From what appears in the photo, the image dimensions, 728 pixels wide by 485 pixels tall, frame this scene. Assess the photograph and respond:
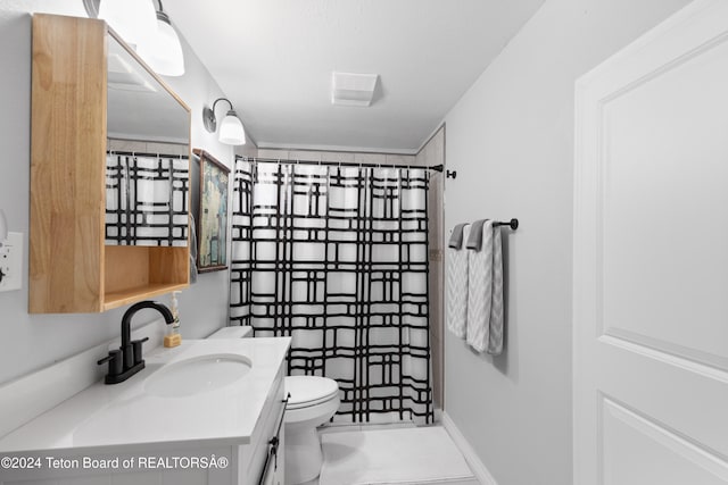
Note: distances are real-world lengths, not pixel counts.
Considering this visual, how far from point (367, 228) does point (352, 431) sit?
1.51 m

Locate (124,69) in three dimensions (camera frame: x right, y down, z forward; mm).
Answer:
(-718, -518, 1001)

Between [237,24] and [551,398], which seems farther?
[237,24]

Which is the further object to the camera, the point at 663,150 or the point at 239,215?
the point at 239,215

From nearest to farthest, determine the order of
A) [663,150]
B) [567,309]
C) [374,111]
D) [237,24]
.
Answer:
[663,150], [567,309], [237,24], [374,111]

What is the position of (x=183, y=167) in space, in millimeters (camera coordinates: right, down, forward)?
(-757, -315, 1402)

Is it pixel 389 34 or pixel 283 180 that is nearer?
pixel 389 34

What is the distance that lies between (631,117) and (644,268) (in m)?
0.42

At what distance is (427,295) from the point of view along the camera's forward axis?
2604 mm

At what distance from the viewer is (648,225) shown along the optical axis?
34.8 inches

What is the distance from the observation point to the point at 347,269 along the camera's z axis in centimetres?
258

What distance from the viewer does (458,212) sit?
2270 millimetres

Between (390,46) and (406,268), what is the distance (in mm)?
1534

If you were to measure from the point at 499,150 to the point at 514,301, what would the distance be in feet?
2.51

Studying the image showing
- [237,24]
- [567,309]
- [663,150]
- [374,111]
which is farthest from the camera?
[374,111]

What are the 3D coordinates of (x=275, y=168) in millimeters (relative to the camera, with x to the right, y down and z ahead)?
(-663, -556, 2514)

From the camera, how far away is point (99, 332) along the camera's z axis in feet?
3.56

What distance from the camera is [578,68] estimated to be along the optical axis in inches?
46.1

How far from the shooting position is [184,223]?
4.55 ft

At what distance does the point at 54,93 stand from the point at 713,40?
157 cm

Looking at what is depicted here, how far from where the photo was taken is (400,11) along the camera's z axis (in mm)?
1433

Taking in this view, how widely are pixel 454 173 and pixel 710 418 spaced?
1.81m

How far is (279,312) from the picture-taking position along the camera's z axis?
2.53 metres
